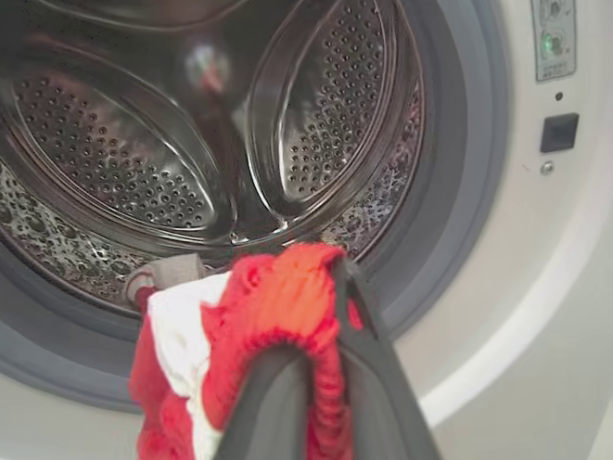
**Question:** The surface at (518, 458) — depth?
A) 63.0 centimetres
B) 38.4 centimetres
C) 23.4 centimetres
**Answer:** B)

**Question:** The surface at (606, 168) — depth?
A) 25.2 centimetres
B) 14.9 centimetres
**Answer:** A)

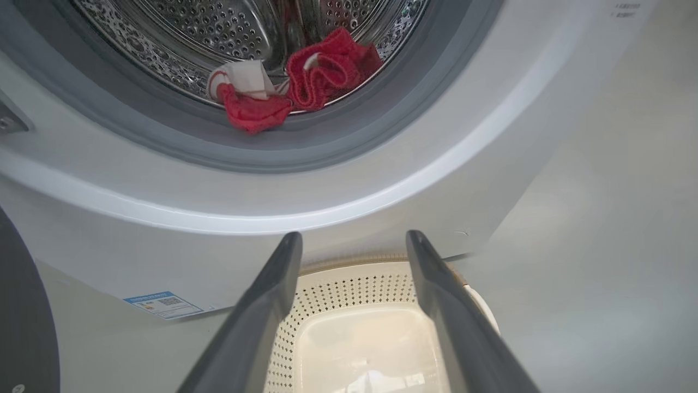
**Question:** The surface at (90, 338) — depth?
A) 40.3 centimetres
B) 72.3 centimetres
**Answer:** A)

**Question:** The surface at (411, 63) — depth?
A) 17.3 centimetres
B) 24.5 centimetres
**Answer:** B)

